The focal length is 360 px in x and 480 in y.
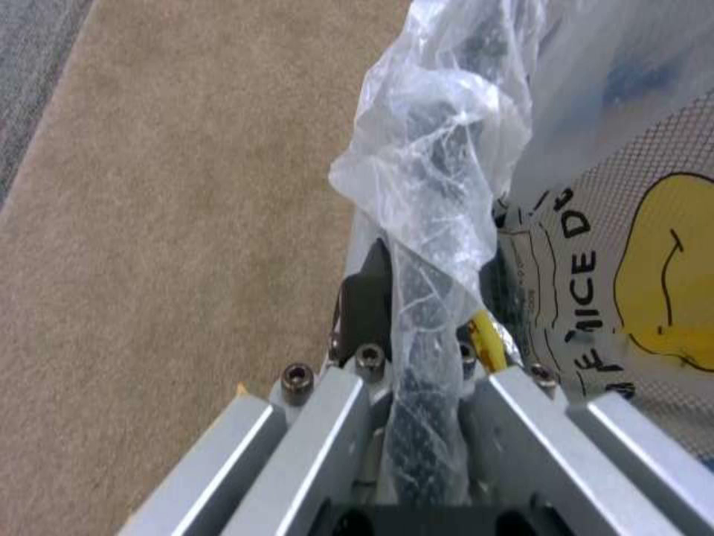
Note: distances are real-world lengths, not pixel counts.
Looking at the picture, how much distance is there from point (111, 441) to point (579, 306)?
0.44 m

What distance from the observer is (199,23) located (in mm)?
550

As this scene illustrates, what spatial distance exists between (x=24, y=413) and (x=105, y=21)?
0.42 meters

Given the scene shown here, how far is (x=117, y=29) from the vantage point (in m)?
0.53

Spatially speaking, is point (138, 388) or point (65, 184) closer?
point (138, 388)

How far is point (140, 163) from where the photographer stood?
1.511ft

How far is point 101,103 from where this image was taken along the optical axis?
1.585 ft

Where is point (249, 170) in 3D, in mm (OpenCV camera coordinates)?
(-141, -99, 478)

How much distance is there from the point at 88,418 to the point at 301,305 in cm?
23.2

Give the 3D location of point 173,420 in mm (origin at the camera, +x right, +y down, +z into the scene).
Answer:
(-190, 117, 374)

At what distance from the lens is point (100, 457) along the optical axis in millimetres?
356

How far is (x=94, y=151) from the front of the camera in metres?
0.46

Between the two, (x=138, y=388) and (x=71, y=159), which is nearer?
(x=138, y=388)

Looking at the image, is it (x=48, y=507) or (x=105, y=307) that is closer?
(x=48, y=507)

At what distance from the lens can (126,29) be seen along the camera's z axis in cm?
52.8

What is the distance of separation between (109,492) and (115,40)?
1.510ft

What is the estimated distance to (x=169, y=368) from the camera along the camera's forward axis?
38.9 cm

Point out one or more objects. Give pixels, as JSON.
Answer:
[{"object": "crinkly plastic bag", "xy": [438, 171]}]
